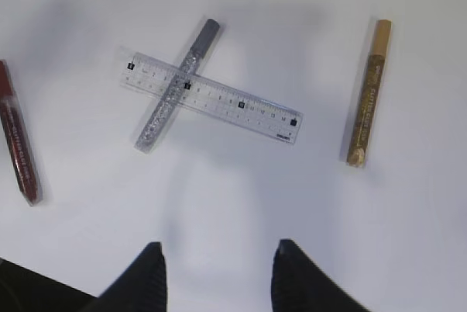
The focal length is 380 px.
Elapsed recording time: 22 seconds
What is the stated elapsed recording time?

22 seconds

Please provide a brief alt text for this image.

Several pen-shaped items and a clear ruler lie on a white surface above two dark gripper fingers.

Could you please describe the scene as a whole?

The view looks down on a white surface holding a dark red, a grey and a gold pen-shaped item. A transparent ruler crosses the grey one, and two dark gripper fingers are visible at the bottom edge.

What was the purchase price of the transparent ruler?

The price of the ruler cannot be determined from the photograph.

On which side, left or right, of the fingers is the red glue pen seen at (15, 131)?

Left.

